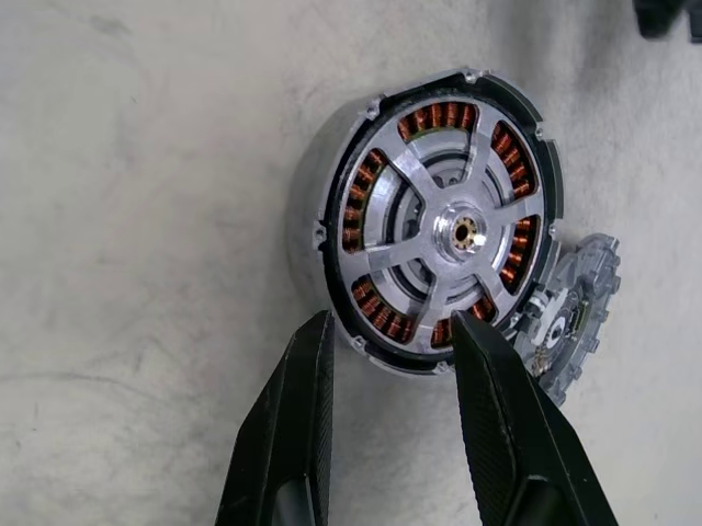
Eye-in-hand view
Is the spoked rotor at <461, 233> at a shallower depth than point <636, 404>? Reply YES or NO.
YES.
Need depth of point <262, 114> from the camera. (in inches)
4.4in.
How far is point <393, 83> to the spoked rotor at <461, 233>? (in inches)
2.0in.
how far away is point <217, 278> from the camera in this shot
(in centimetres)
11.5cm.
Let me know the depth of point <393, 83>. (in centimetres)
13.0cm.
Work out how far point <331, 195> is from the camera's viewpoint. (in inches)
4.7in.
